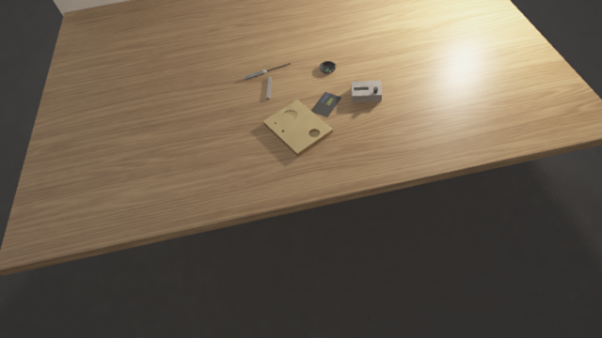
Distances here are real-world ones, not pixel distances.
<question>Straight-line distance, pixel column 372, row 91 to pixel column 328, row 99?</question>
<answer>12.2 cm</answer>
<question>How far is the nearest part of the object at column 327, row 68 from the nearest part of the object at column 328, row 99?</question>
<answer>7.2 cm</answer>
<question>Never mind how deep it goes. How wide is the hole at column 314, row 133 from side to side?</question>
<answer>3.0 cm</answer>
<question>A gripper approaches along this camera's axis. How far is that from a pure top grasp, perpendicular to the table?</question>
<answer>36°</answer>
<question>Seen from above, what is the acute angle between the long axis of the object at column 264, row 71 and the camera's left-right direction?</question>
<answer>21°</answer>
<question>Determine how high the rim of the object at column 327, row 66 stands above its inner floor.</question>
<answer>0.9 cm</answer>
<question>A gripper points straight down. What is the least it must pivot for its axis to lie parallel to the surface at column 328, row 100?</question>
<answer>90°</answer>
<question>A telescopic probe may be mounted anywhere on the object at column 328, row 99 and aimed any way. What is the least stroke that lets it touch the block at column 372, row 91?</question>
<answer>2.8 cm</answer>
